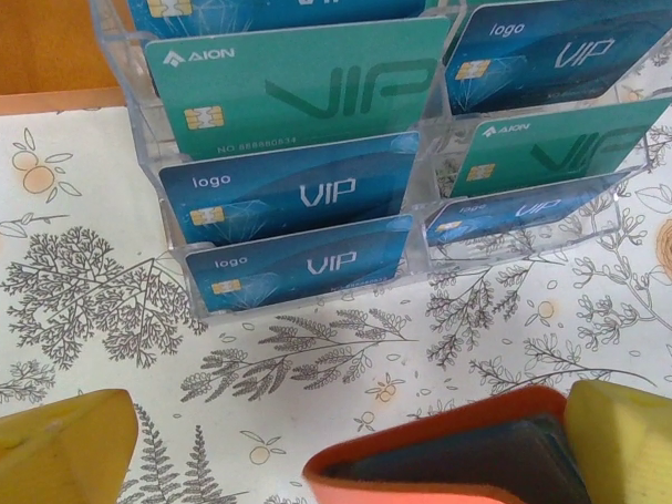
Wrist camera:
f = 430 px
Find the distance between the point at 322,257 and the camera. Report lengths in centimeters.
approximately 17.3 cm
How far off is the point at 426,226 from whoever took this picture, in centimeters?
approximately 18.0 cm
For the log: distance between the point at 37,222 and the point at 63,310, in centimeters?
approximately 4.0 cm
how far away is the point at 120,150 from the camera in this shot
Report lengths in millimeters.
approximately 195 mm
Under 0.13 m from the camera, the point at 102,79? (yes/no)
no
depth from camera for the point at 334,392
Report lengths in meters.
approximately 0.203 m
